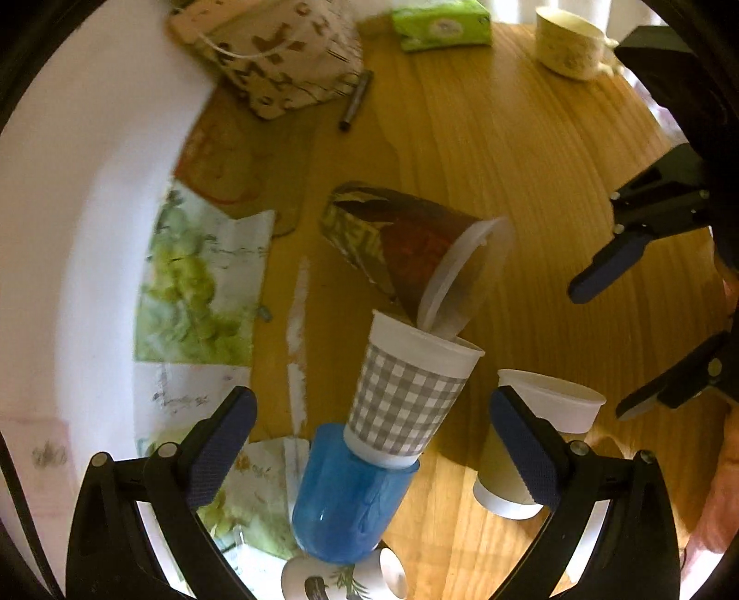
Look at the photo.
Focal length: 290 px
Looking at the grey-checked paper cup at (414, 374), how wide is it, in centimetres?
5.5 centimetres
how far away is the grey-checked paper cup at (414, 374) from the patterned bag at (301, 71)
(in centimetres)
33.0 centimetres
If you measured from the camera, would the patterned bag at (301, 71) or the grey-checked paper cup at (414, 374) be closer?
the grey-checked paper cup
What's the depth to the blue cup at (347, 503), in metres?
0.148 metres
